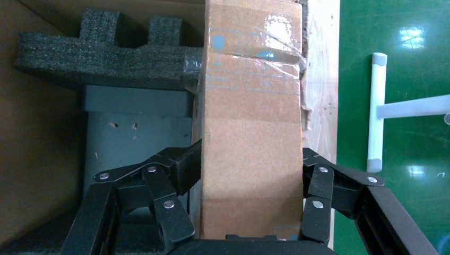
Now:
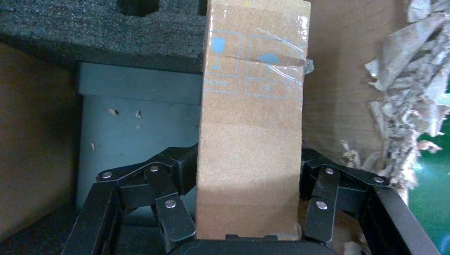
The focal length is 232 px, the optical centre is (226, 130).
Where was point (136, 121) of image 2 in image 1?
[133, 132]
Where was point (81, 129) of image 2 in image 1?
[86, 141]
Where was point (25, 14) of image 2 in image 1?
[44, 51]
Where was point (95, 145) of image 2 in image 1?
[98, 154]
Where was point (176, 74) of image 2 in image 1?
[165, 92]
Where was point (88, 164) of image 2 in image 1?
[92, 171]
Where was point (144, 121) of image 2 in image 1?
[139, 132]
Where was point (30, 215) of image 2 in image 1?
[43, 216]
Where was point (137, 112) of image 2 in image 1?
[134, 124]
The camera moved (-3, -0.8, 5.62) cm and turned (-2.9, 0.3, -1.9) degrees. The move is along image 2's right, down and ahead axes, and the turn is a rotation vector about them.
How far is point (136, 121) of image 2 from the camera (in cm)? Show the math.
Match in image 1: (133, 132)
Lens distortion: small
Without the rotation = (133, 132) rotated by (2.9, -0.3, 1.9) degrees = (132, 117)
Disparity in x = 132 - 136 = -4 px, too small to triangulate
Depth by eye ≈ 34.5 cm
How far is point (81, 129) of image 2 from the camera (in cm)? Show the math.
Match in image 1: (86, 141)
Lens distortion: small
Without the rotation = (86, 141) rotated by (2.9, -0.3, 1.9) degrees = (84, 125)
Disparity in y = 125 - 129 = -4 px, too small to triangulate
Depth by eye ≈ 34.2 cm
